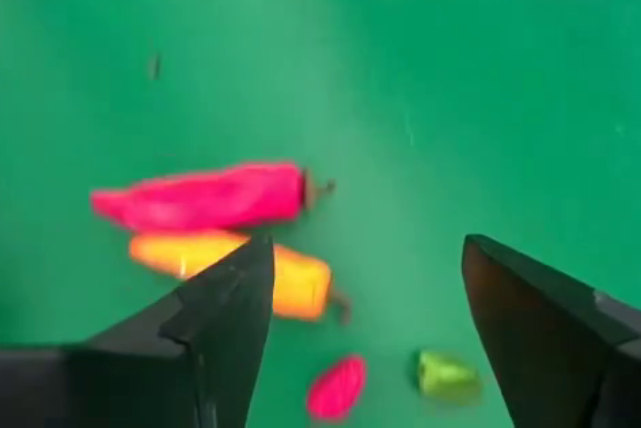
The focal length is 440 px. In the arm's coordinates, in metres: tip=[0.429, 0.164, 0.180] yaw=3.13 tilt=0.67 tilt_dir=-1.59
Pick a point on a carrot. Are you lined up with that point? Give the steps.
Carrot: pixel (300, 284)
Going straight down, the gripper lands at: (338, 298)
Error right in the image ≈ -0.023 m
Error up in the image ≈ 0.006 m
Image right, in the arm's axes = (cos(yaw), sin(yaw)) = (cos(3.13), sin(3.13)) = (-1.000, 0.012)
Image up, in the arm's axes = (-sin(yaw), cos(yaw)) = (-0.012, -1.000)
Move = error right × image right + error up × image up = -0.023 × (-1.000, 0.012) + 0.006 × (-0.012, -1.000) = (0.023, -0.006) m
Goal = tip + move = (0.429, 0.164) + (0.023, -0.006) = (0.452, 0.158) m
Length of the move = √(0.023² + (-0.006)²) = 0.024 m
Lined up (within 0.02 m)? 0.024 ≥ 0.02, so no
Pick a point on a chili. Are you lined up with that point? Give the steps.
Chili: pixel (205, 197)
Going straight down, the gripper lands at: (338, 298)
Error right in the image ≈ -0.082 m
Error up in the image ≈ 0.056 m
Image right, in the arm's axes = (cos(yaw), sin(yaw)) = (cos(3.13), sin(3.13)) = (-1.000, 0.012)
Image up, in the arm's axes = (-sin(yaw), cos(yaw)) = (-0.012, -1.000)
Move = error right × image right + error up × image up = -0.082 × (-1.000, 0.012) + 0.056 × (-0.012, -1.000) = (0.081, -0.057) m
Goal = tip + move = (0.429, 0.164) + (0.081, -0.057) = (0.510, 0.107) m
Length of the move = √(0.081² + (-0.057)²) = 0.099 m
Lined up (within 0.02 m)? 0.099 ≥ 0.02, so no
